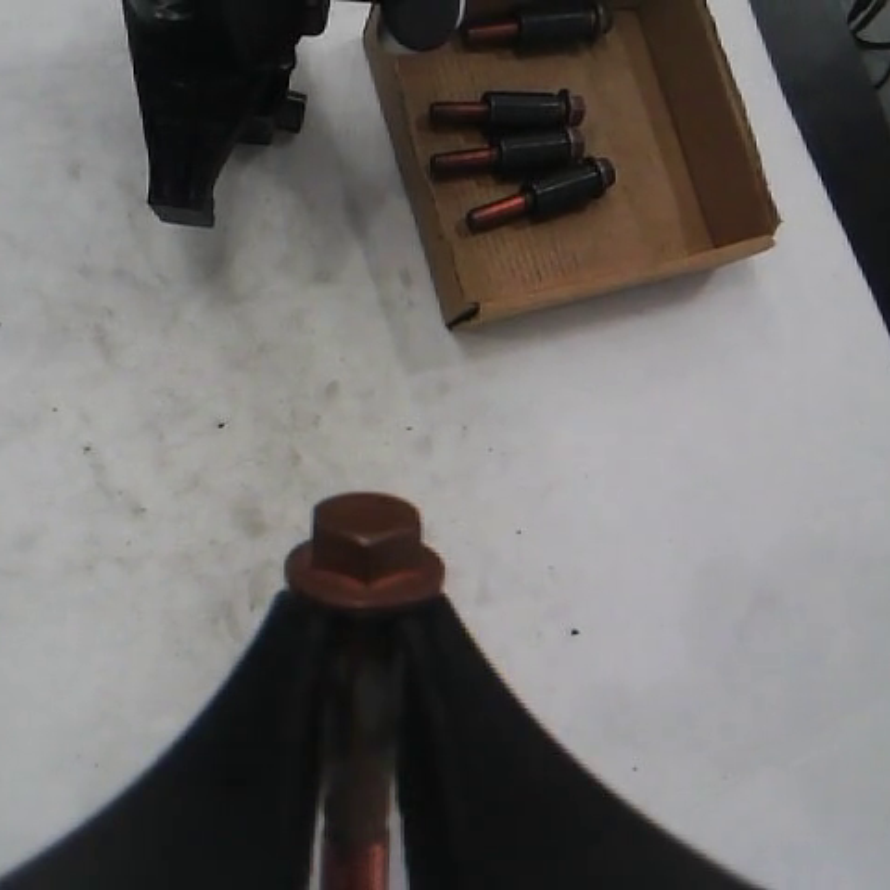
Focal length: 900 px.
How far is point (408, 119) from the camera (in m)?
0.393
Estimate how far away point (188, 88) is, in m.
0.313
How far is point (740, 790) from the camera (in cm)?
41.2
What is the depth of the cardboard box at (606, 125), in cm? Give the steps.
True size ~ 16.2 cm
Edge pixels: (403, 174), (737, 94)
Size in the image = sqrt((737 - 403)**2 + (174 - 94)**2) = 343 px
Distance = focal length * true size / size in the image = 900 * 16.2 / 343 = 42.5 cm
